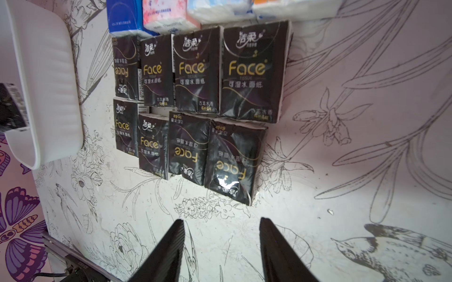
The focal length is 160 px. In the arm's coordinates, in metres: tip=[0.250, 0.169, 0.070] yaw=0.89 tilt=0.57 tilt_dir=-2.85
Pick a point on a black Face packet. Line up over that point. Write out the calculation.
Black Face packet: at (189, 126)
Spot straight below the gripper: (247, 195)
Offset right in the picture ≈ -0.056 m
Offset up in the picture ≈ 0.051 m
Picture right, in the arm's axes = (cos(yaw), sin(yaw)) = (cos(0.89), sin(0.89)) = (0.629, 0.777)
Picture up, in the arm's axes = (-sin(yaw), cos(yaw)) = (-0.777, 0.629)
Move = offset right × picture right + offset up × picture up = -0.056 × (0.629, 0.777) + 0.051 × (-0.777, 0.629) = (-0.075, -0.011) m
New position = tip + move = (0.250, 0.169) + (-0.075, -0.011) = (0.175, 0.158) m
Distance to move = √((-0.075)² + (-0.011)²) = 0.076 m
Lined up to begin with (within 0.02 m)? 0.076 ≥ 0.02, so no
